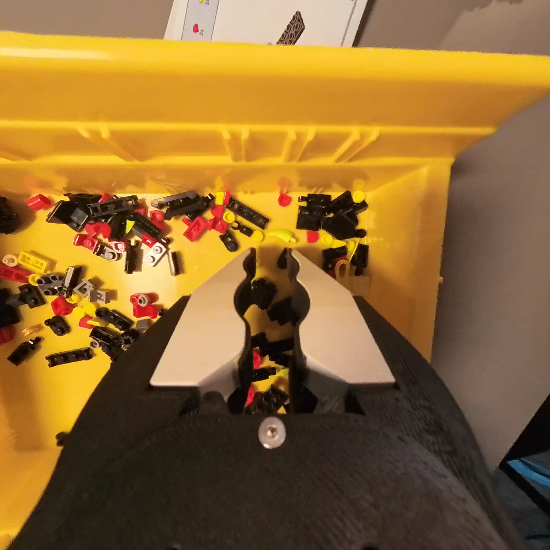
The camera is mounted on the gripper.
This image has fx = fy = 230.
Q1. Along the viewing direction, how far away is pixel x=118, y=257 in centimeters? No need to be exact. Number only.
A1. 15

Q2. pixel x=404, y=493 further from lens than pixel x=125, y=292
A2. Nope.

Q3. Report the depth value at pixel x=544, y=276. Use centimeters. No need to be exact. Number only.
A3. 18

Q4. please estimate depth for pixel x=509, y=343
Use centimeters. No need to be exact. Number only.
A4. 19

